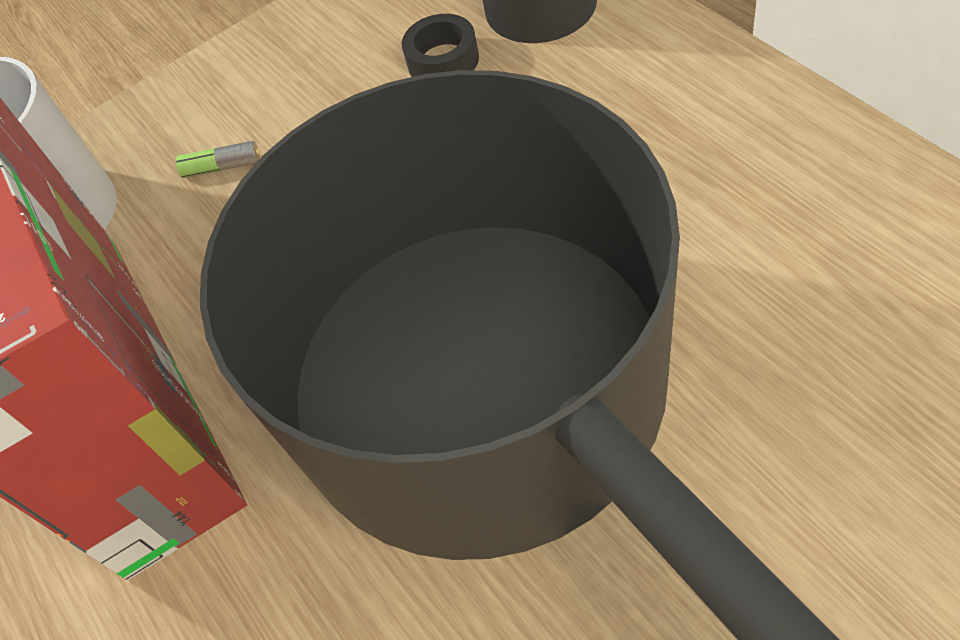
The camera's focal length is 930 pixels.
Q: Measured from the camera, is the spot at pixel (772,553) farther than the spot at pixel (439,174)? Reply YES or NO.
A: NO
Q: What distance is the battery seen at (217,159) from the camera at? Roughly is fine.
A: 579 millimeters
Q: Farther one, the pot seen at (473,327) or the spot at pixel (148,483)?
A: The pot seen at (473,327)
